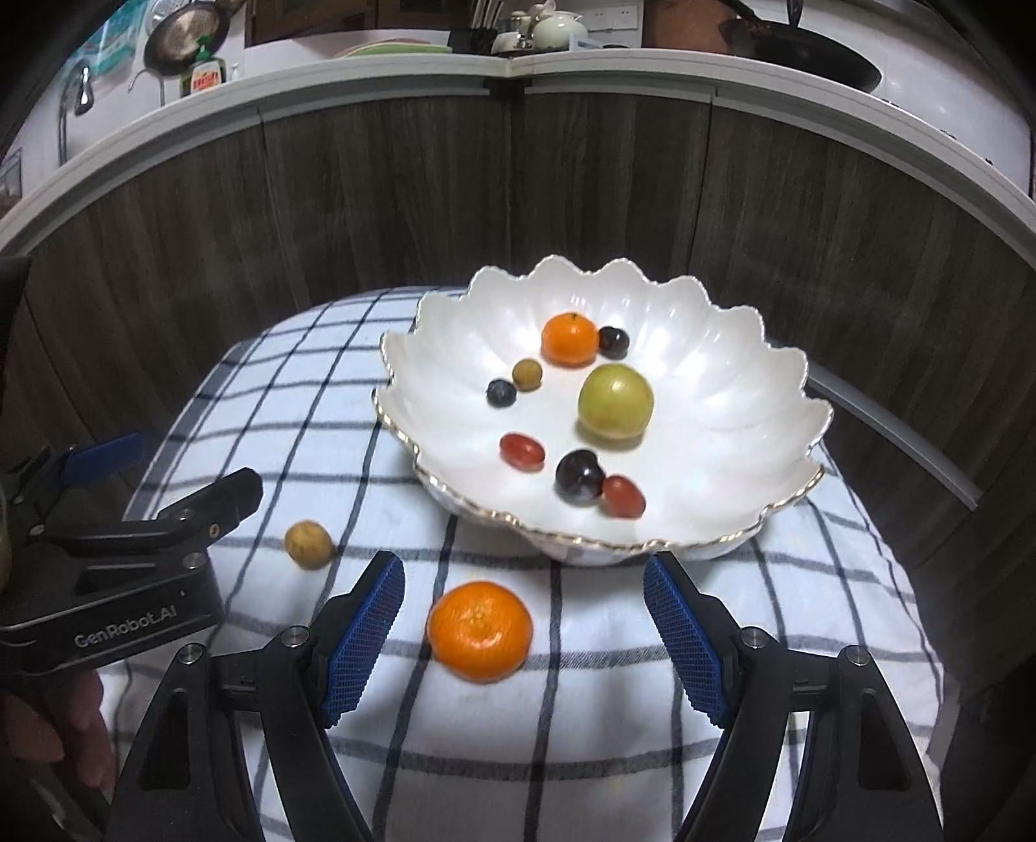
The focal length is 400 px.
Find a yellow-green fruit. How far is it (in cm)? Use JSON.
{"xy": [616, 399], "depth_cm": 22.7}
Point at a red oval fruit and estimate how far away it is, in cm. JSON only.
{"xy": [519, 451], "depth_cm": 23.2}
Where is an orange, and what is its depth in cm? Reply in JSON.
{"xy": [480, 627], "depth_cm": 14.4}
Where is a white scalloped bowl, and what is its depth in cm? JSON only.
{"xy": [720, 457], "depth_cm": 24.0}
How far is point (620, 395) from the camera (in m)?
0.227
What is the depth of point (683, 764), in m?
0.122
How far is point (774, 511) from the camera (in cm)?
15.3
